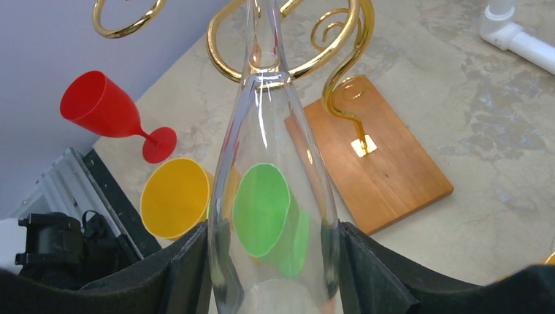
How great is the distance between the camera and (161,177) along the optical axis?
0.343 meters

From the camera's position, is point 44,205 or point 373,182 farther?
point 44,205

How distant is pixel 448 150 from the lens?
0.406 m

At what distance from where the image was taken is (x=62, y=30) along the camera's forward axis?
0.542 m

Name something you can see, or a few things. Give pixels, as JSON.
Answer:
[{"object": "wine glass rack", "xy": [291, 64]}, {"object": "clear wine glass", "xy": [272, 151]}]

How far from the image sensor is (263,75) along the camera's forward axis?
94 millimetres

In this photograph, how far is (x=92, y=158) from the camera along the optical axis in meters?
0.651

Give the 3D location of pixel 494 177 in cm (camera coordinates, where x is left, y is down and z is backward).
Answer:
(-26.1, 2.4, -37.4)

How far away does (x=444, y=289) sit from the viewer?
7.1 centimetres

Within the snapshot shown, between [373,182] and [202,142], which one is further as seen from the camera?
[202,142]

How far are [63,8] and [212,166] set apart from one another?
14.15 inches

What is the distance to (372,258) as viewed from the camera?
3.69 inches

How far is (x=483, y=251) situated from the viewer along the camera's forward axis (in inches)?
13.57

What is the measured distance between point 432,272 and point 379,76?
45.1 centimetres

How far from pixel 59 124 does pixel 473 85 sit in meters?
0.725

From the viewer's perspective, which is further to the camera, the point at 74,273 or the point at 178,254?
the point at 74,273

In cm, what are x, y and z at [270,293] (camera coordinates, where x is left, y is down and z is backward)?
(0.2, 4.6, -10.6)

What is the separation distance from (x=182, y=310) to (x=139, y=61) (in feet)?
2.205
